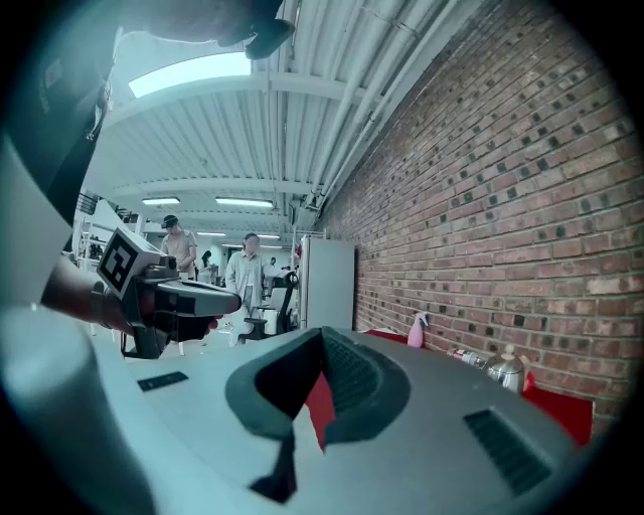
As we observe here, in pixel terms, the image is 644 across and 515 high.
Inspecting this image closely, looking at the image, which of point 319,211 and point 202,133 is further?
point 319,211

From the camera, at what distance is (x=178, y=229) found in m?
1.605

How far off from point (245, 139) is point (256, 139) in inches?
5.92

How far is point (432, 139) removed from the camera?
25.93 inches

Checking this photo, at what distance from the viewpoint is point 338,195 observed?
2.406m

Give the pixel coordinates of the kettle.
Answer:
[507,368]

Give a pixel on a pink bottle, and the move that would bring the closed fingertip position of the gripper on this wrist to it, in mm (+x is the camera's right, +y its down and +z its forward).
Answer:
(415, 330), offset (531, 359, 609)

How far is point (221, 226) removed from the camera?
423.4cm

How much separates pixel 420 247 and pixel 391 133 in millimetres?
1019

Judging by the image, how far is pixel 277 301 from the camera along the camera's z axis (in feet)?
7.510

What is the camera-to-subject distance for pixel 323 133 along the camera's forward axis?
1628mm

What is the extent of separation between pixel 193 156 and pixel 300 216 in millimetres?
2507

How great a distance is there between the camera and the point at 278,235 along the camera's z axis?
422.2 centimetres

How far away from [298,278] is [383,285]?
890 millimetres

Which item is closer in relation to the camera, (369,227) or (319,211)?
(369,227)

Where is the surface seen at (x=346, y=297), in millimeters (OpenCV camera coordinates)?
(271, 424, 1521)

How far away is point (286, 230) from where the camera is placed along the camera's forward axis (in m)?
4.289

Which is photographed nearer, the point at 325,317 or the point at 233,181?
the point at 325,317

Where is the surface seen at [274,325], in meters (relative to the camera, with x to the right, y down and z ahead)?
(-0.490, 0.742, 1.513)
